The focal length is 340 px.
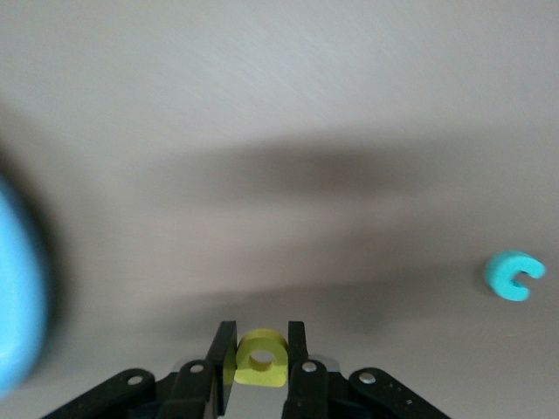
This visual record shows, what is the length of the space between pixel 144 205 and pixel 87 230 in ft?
0.123

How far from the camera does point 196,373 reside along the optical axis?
11.4 cm

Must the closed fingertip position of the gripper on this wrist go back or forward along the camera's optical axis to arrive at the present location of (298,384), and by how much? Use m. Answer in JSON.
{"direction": "back", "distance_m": 0.057}

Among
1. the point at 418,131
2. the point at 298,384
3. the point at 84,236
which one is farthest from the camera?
the point at 84,236

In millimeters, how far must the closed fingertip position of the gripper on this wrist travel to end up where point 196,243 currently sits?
63

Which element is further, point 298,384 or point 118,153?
point 118,153

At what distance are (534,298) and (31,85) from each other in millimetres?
286

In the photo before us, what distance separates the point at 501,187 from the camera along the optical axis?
6.56 inches

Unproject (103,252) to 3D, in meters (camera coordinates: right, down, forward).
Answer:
(-0.102, 0.022, 0.191)

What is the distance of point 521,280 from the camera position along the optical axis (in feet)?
0.589

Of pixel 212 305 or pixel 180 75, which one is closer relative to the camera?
pixel 180 75

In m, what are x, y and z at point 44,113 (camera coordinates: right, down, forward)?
(-0.122, -0.051, 0.172)

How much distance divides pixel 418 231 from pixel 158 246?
0.463 feet

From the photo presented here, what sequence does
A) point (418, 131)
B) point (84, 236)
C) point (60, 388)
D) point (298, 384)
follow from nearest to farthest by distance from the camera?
point (298, 384) → point (418, 131) → point (84, 236) → point (60, 388)

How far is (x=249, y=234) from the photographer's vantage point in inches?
7.20

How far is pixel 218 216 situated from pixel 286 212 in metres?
0.036

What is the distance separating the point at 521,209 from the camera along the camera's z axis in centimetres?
16.9

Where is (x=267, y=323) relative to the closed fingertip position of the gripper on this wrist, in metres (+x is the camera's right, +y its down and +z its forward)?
(0.002, 0.002, 0.033)

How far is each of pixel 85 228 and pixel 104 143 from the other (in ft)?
0.163

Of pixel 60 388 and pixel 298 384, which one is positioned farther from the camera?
pixel 60 388

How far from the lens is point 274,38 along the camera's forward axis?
0.155m

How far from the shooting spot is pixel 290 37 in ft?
0.507

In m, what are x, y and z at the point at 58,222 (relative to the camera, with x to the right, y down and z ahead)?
(-0.125, 0.005, 0.187)

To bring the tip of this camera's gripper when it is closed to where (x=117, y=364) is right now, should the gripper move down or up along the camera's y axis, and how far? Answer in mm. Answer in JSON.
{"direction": "down", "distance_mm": 34}

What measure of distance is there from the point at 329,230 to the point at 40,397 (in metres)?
0.223

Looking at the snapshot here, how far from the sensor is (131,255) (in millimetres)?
191

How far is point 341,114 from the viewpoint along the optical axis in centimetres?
16.3
